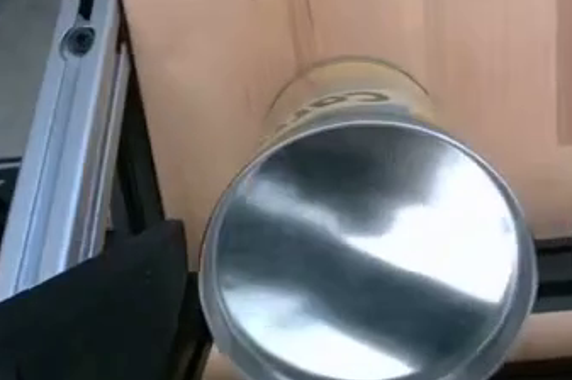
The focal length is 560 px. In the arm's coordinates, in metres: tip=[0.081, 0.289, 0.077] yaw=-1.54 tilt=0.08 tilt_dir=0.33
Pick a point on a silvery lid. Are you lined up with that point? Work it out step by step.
Silvery lid: pixel (367, 268)
Where the gripper would land: (388, 240)
Error right in the picture ≈ -0.004 m
Error up in the picture ≈ -0.004 m
Picture right, in the arm's axes = (cos(yaw), sin(yaw)) = (cos(-1.54), sin(-1.54)) = (0.031, -1.000)
Picture up, in the arm's axes = (-sin(yaw), cos(yaw)) = (1.000, 0.031)
Move = error right × picture right + error up × picture up = -0.004 × (0.031, -1.000) + (-0.004) × (1.000, 0.031) = (-0.004, 0.004) m
New position = tip + move = (0.081, 0.289) + (-0.004, 0.004) = (0.077, 0.293) m
Length of the move = √((-0.004)² + 0.004²) = 0.006 m
Lined up (within 0.02 m)? 0.006 < 0.02, so yes
